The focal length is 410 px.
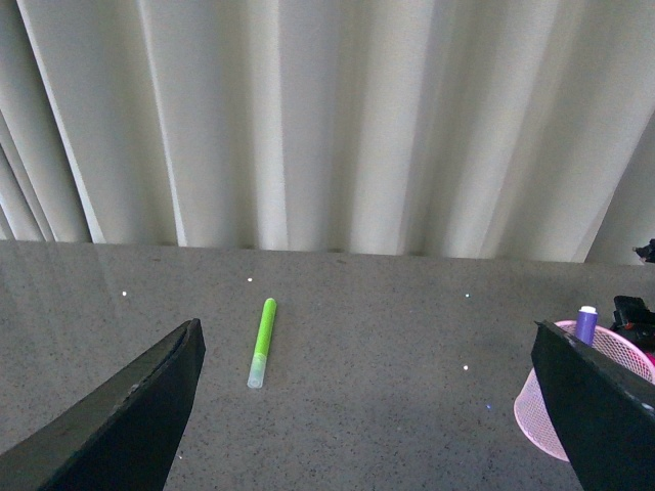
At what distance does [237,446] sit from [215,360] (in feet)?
0.38

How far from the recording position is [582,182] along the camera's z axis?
0.60m

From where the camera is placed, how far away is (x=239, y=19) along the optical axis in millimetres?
506

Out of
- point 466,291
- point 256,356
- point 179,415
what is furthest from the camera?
point 466,291

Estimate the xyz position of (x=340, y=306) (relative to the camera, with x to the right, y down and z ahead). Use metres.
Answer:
(0.018, 0.075, 0.556)

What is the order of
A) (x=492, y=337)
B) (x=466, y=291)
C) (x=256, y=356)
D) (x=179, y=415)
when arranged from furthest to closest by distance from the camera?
(x=466, y=291), (x=492, y=337), (x=256, y=356), (x=179, y=415)

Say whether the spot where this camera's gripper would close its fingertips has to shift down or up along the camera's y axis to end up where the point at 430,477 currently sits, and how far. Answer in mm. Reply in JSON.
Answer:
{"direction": "down", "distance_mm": 178}

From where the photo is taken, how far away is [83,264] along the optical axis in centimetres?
61.4

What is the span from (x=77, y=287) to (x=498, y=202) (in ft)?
2.03

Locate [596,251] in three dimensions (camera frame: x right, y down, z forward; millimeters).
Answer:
(458, -1, 690)

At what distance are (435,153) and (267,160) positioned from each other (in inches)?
9.76

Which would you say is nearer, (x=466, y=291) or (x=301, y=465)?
(x=301, y=465)

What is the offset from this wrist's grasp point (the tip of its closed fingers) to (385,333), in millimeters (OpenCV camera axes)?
(64, 82, 412)

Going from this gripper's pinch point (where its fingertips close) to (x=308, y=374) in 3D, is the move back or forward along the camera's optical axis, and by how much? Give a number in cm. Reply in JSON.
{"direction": "forward", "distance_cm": 34.9}

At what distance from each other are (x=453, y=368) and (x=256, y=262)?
332 mm

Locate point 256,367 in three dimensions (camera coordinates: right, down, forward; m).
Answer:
(-0.077, 0.127, 0.447)

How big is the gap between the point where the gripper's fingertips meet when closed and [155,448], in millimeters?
51

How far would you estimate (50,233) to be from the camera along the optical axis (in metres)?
0.68

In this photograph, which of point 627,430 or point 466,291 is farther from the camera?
point 466,291

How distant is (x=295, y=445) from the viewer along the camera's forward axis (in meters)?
0.38

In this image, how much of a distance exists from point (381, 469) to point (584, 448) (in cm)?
31.8

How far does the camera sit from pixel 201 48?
20.36 inches

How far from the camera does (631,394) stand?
73mm

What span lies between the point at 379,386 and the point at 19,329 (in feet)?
1.43

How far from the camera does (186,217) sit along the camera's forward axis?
2.102 feet

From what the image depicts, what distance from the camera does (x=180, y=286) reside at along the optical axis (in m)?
0.58
